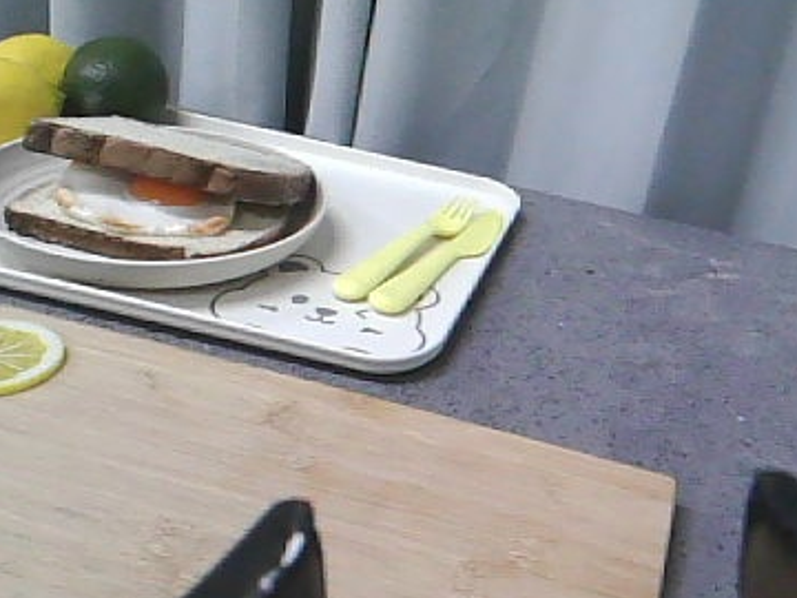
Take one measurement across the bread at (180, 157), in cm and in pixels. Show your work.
True size ≈ 15.5 cm
Endpoints: (35, 122), (312, 189)
Size in the image = √((312 − 35)² + (189 − 122)²) = 285 px
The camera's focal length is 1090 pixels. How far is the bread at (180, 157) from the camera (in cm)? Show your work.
Depth = focal length × true size / size in the image = 1090 × 15.5 / 285 = 59.3 cm
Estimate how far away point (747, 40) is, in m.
0.764
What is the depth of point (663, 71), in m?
0.760
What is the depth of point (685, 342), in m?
0.628
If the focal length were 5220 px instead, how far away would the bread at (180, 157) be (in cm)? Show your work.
Depth = focal length × true size / size in the image = 5220 × 15.5 / 285 = 283.9 cm
